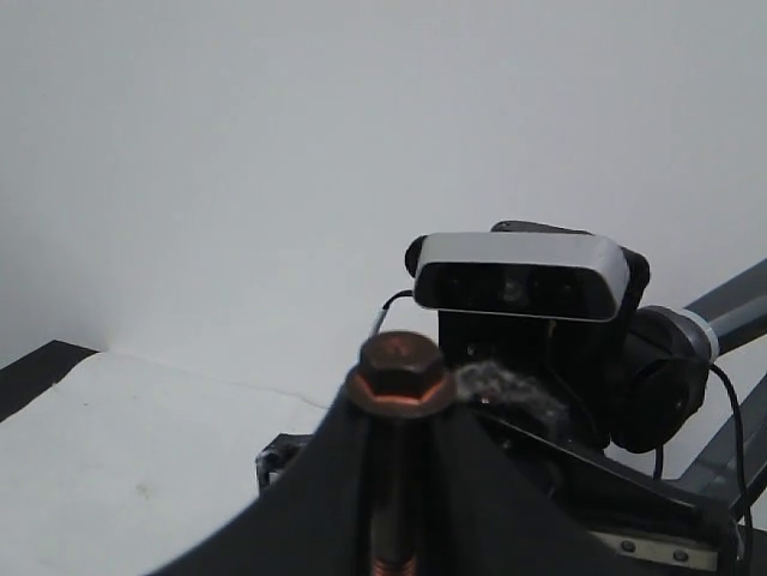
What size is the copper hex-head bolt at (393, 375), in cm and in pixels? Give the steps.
Physical size ~ 1.8 cm
Endpoints: (349, 375), (451, 375)
Apparent size = 451 - 349 = 102 px
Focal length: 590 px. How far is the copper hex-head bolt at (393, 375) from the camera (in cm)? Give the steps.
Distance from the camera = focal length * physical size / apparent size = 590 * 1.8 / 102 = 10.4 cm
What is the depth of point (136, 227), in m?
0.67
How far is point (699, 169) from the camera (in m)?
0.52
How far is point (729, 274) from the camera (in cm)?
54.8
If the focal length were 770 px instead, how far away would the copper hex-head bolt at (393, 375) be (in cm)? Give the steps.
Distance from the camera = focal length * physical size / apparent size = 770 * 1.8 / 102 = 13.6 cm
